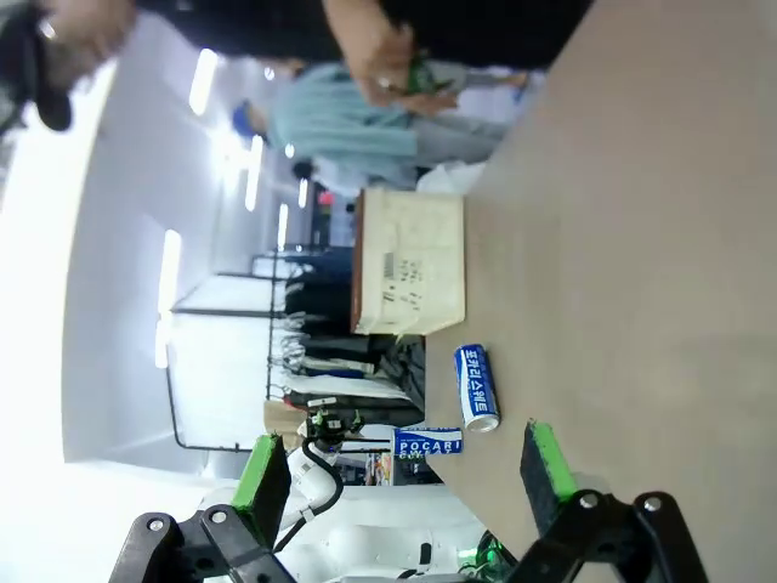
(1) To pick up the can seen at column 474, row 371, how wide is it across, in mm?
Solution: 51 millimetres
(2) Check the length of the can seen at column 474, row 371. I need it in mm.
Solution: 135 millimetres
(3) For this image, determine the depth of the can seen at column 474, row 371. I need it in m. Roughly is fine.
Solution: 0.65 metres
